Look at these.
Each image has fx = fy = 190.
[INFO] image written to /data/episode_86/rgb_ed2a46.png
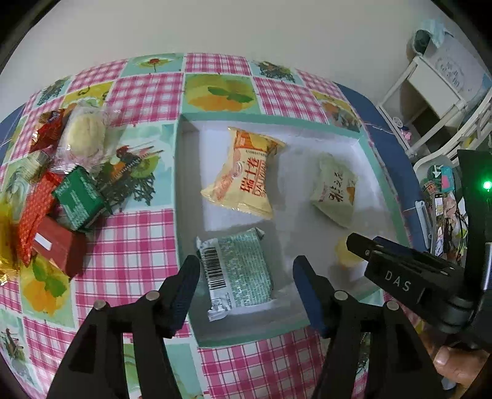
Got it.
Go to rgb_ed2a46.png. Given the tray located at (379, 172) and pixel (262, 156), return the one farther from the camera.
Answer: the tray located at (379, 172)
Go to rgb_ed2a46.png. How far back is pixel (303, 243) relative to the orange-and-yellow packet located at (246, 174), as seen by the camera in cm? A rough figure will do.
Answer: 4 cm
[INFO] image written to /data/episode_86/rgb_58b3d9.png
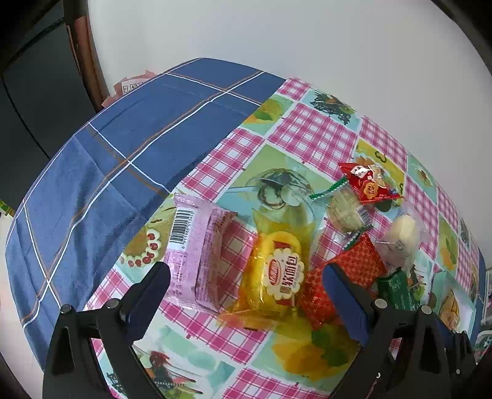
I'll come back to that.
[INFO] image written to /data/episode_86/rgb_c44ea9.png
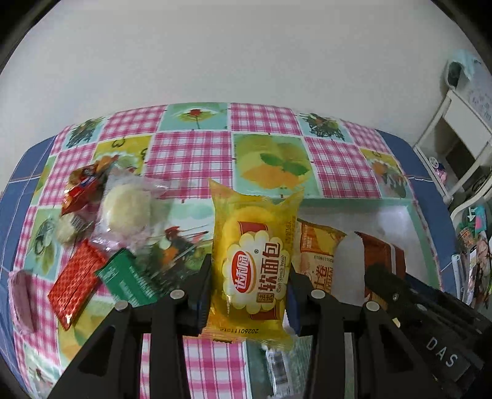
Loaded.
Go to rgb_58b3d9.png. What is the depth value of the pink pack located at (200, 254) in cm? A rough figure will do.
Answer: 15 cm
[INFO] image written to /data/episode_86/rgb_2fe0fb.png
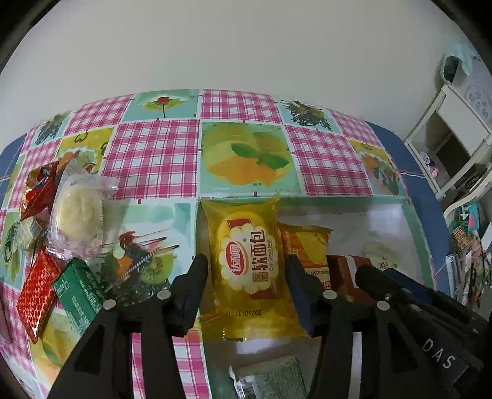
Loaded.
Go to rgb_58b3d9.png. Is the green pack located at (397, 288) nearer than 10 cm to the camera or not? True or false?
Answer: false
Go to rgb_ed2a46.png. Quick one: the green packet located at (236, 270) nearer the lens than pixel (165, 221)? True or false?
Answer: true
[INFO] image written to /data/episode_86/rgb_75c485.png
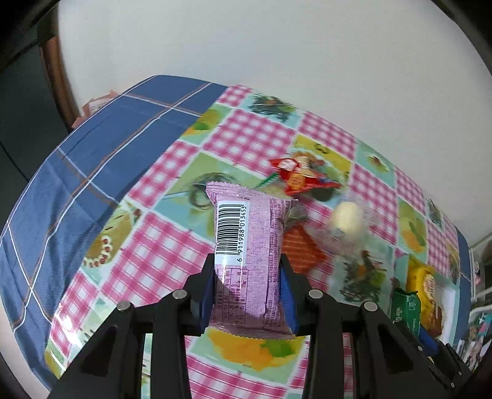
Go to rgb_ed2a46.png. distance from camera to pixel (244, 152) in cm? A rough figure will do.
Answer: 17 cm
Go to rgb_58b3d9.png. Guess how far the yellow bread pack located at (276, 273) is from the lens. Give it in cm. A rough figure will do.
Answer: 14 cm
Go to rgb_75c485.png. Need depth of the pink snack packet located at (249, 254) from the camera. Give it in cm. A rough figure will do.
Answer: 10 cm
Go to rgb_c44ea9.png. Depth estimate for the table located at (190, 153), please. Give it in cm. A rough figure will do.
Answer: 25 cm
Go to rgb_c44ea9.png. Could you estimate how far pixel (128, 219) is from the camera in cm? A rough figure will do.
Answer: 17 cm
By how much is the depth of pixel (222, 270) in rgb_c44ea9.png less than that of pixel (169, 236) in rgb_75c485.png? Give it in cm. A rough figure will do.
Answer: 12 cm
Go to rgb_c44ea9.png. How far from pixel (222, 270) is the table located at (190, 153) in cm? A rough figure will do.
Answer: 21 cm
